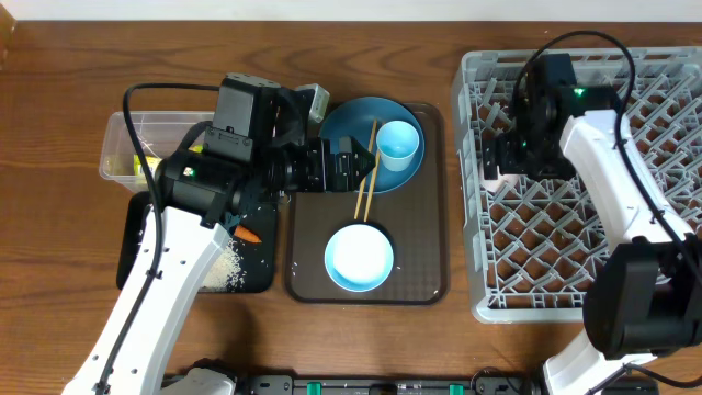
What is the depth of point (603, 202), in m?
0.52
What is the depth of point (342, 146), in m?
0.59
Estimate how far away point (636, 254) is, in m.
0.44
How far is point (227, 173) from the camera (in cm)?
45.2
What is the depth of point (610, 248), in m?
0.50
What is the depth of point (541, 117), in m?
0.61
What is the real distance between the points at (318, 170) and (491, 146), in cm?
33.1
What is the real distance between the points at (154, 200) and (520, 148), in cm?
51.8
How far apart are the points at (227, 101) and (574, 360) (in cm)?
49.9
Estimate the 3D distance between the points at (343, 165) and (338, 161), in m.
0.009
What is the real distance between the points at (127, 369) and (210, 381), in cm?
28.3
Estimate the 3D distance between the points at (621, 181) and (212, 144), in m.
0.41
